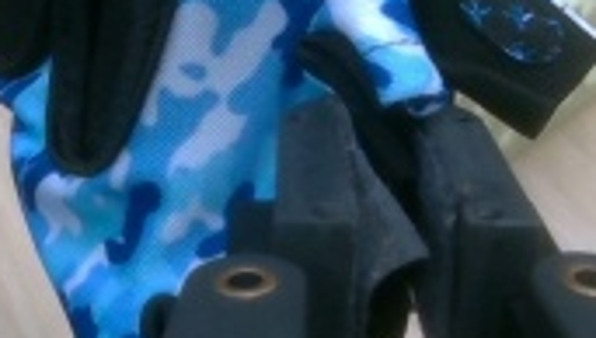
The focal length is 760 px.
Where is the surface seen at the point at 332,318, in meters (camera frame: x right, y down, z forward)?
(0.003, 0.013, 0.065)

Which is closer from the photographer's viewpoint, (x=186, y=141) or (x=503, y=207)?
(x=503, y=207)

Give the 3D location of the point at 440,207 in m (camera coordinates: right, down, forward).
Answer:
(0.013, 0.003, 0.068)

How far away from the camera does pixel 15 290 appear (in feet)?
0.964

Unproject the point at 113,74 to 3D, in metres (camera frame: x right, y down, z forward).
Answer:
(-0.033, -0.017, 0.137)

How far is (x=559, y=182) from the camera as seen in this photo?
0.287m

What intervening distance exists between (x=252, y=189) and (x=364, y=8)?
2.8 centimetres

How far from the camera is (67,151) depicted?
0.143 meters

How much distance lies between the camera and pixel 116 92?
13.6cm

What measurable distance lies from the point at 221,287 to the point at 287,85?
43mm

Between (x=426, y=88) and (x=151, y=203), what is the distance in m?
0.044

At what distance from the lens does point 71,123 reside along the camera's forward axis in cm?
14.2

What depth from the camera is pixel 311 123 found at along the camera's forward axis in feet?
0.257

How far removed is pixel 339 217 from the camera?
2.49 inches

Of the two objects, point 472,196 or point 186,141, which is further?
point 186,141

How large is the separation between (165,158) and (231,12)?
0.022 m

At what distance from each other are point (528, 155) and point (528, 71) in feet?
0.671

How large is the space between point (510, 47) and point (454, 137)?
0.030 metres

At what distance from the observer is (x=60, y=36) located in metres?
0.142

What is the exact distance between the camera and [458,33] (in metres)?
0.098
